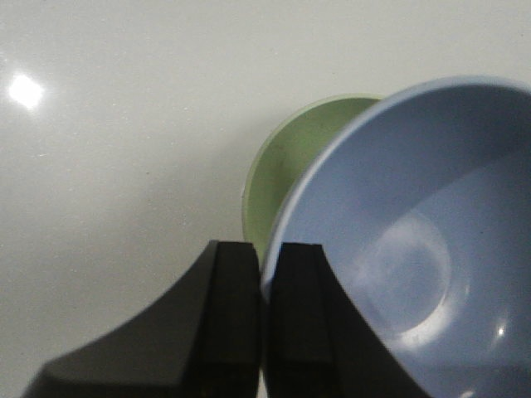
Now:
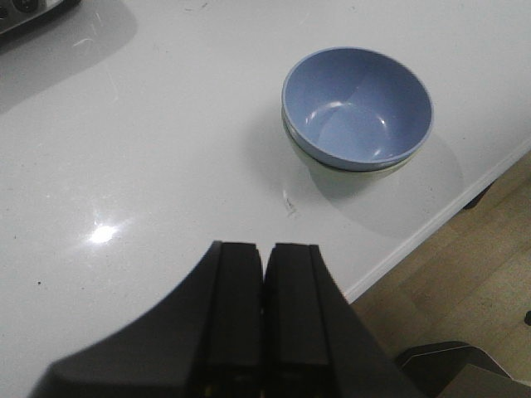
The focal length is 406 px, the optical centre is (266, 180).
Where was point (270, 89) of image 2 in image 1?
[224, 96]
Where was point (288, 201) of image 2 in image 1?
hidden
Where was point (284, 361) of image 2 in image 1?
on the gripper
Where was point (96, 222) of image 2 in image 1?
out of view
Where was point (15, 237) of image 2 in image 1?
out of view
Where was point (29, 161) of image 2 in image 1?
out of view
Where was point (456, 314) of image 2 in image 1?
hidden
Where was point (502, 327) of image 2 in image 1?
hidden
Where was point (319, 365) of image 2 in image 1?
on the gripper
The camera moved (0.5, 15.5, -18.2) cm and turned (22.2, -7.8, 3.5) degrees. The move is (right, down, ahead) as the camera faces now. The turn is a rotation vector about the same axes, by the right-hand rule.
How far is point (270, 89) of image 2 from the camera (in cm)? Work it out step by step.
Same point in image 1: (224, 96)
Lens distortion: small
Without the rotation = (224, 96) rotated by (-22.2, 7.8, -3.5) degrees = (280, 257)
Disparity in y = 257 - 89 = 168 px
Pixels from centre = 257 - 180 = 77 px
Depth = (focal length * move down - pixels from centre * move ahead) / disparity = (406 * 15.5 - 77 * (-18.2)) / 168 = (6293 - (-1401.4)) / 168 = 7694.4 / 168 = 45.8 cm
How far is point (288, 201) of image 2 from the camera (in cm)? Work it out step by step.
Same point in image 1: hidden, so can't triangulate
Depth by eye: about 39.2 cm
